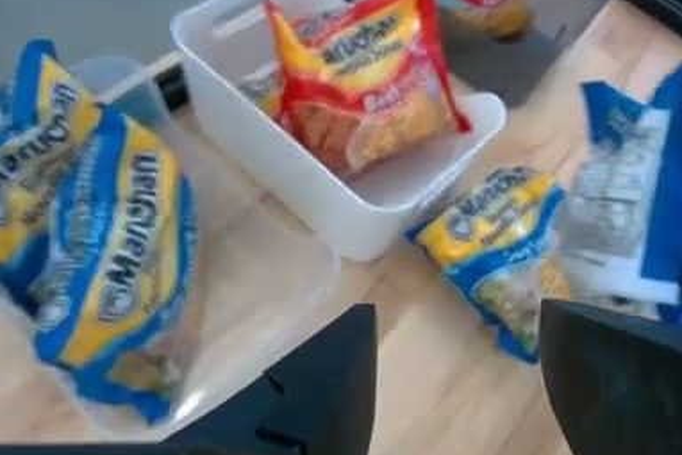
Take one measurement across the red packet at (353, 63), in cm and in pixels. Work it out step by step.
Physical size ~ 10.5 cm
Opposite edges: (339, 10), (381, 161)
Size in the image = sqrt((381 - 339)**2 + (161 - 10)**2) = 157 px
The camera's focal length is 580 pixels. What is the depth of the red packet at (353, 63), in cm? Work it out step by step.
Depth = focal length * physical size / size in the image = 580 * 10.5 / 157 = 38.8 cm
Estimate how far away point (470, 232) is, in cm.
40.0
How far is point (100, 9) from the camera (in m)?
1.416
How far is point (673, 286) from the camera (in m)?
0.188
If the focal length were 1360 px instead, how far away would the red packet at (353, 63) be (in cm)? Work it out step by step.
Depth = focal length * physical size / size in the image = 1360 * 10.5 / 157 = 91.0 cm
